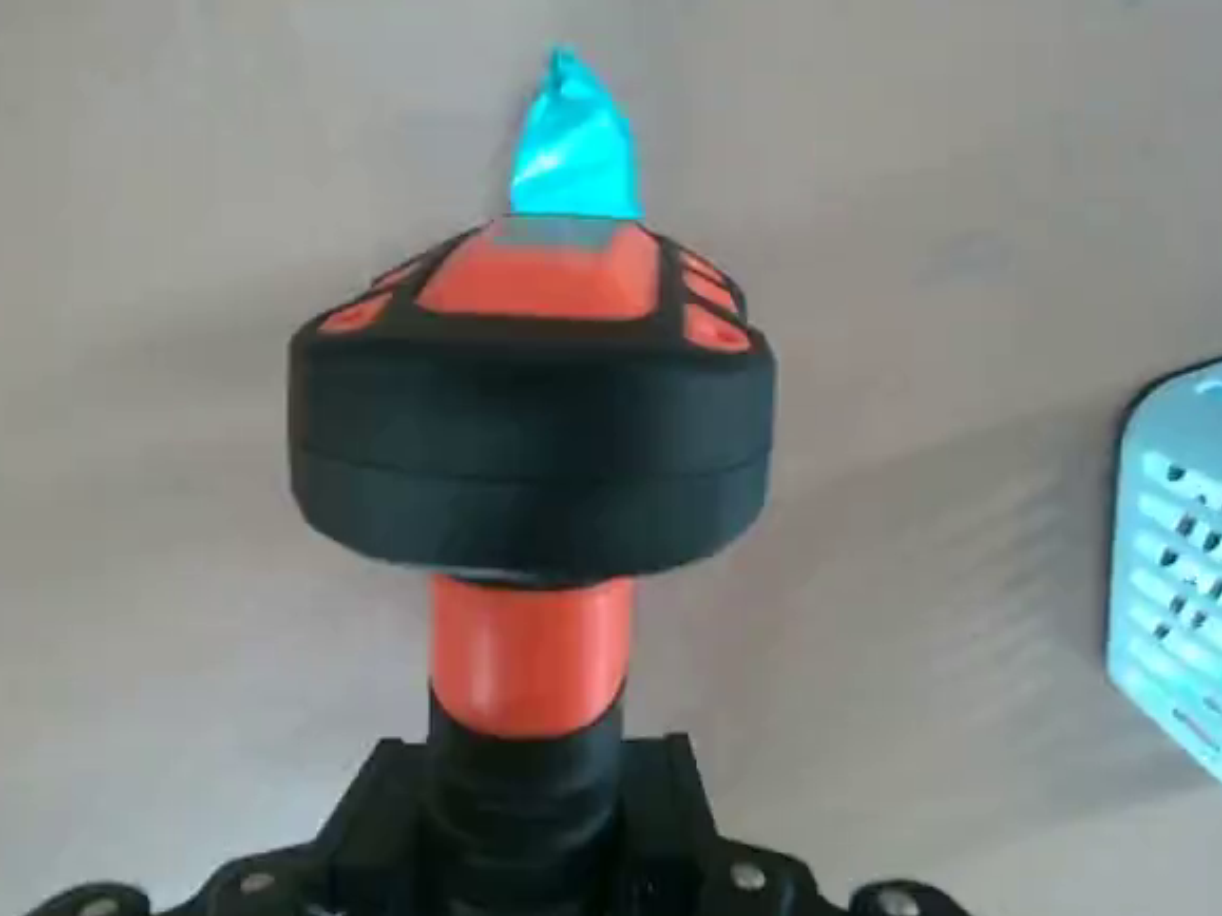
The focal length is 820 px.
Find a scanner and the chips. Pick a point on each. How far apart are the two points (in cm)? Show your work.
Scanner: pixel (532, 423), depth ≈ 7.6 cm
Chips: pixel (573, 148), depth ≈ 22.5 cm
Offset across the image ≈ 9.3 cm
Depth offset = 22.5 - 7.6 = 14.9 cm
Total distance = √(offset across the image² + depth offset²) = √(9.3² + 14.9²) = 17.6 cm
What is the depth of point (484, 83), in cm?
25.5
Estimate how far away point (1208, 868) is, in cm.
50.3
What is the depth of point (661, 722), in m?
0.37
